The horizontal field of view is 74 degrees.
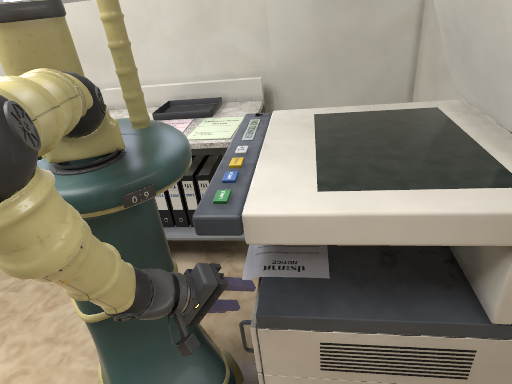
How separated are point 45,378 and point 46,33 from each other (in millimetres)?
1386

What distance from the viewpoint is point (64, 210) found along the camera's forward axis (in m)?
0.315

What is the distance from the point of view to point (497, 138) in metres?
0.738

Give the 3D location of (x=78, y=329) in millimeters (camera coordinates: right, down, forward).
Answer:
(-834, 646, 1607)

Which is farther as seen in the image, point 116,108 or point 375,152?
point 116,108

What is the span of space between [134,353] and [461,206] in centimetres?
88.7

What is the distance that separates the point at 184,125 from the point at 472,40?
1265 millimetres

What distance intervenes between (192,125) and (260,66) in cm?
60.2

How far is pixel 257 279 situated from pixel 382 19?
1508 millimetres

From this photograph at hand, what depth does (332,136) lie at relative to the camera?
843 millimetres

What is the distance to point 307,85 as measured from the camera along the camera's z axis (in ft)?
6.594

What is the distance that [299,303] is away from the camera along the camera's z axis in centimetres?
71.8

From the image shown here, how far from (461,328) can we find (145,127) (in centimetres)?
78.6

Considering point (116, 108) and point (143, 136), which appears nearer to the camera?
point (143, 136)

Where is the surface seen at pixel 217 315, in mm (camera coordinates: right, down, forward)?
(-180, 577, 1597)

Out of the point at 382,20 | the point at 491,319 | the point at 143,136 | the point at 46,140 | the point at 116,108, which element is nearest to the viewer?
the point at 46,140

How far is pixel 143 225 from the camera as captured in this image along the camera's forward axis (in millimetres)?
856

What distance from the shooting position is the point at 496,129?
30.75 inches

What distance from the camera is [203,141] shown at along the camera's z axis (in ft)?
4.867

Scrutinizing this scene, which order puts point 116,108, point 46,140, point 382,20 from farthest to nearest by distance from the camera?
point 116,108 > point 382,20 > point 46,140

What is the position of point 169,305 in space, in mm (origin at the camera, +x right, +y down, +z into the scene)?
(-132, 174, 524)

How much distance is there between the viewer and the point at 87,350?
1.500m

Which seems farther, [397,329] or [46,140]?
[397,329]
